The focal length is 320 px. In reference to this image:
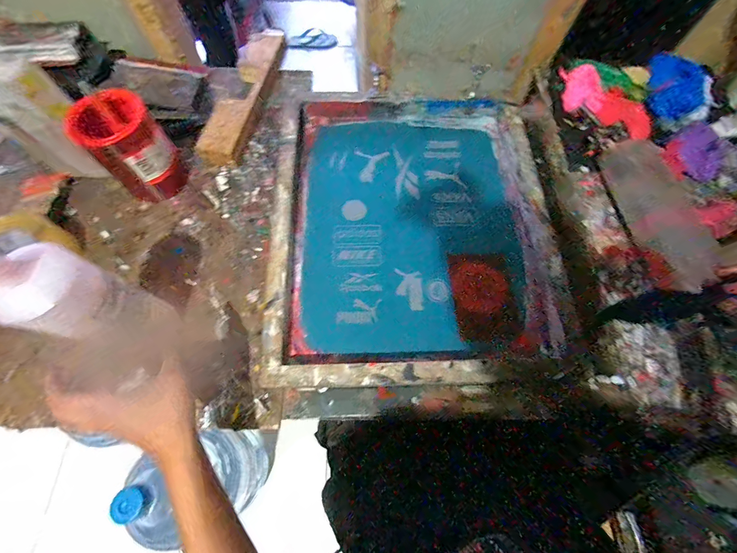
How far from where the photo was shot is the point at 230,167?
609 mm

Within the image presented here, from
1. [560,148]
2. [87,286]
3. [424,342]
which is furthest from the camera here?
[560,148]

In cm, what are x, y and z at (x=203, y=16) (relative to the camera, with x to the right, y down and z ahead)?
(-60.6, -95.2, 117.8)

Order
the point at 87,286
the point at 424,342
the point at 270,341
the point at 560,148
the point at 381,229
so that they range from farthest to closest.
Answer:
the point at 560,148
the point at 381,229
the point at 424,342
the point at 270,341
the point at 87,286

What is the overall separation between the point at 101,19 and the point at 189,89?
0.595 ft

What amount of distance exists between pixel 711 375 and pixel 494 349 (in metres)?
0.312

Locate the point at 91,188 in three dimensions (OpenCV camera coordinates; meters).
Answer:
(-0.499, -0.158, 0.580)

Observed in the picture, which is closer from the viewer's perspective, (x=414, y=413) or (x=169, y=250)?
(x=414, y=413)

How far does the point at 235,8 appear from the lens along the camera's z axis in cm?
125.9

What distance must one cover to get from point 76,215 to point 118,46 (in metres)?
0.366

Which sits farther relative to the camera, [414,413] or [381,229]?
[381,229]

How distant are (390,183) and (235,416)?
456 mm

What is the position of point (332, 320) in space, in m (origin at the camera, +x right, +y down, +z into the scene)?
(-0.056, 0.069, 0.509)

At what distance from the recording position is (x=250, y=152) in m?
0.629

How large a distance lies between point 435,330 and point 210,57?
1.405 meters

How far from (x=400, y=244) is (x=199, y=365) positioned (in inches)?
14.22

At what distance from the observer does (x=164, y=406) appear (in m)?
0.329

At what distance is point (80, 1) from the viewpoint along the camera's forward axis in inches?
23.22

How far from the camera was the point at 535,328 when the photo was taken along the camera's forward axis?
19.81 inches

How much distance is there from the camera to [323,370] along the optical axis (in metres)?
0.438

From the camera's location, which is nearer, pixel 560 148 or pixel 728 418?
pixel 728 418

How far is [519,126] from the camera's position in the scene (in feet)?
2.040

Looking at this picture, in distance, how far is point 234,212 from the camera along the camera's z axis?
0.577 m
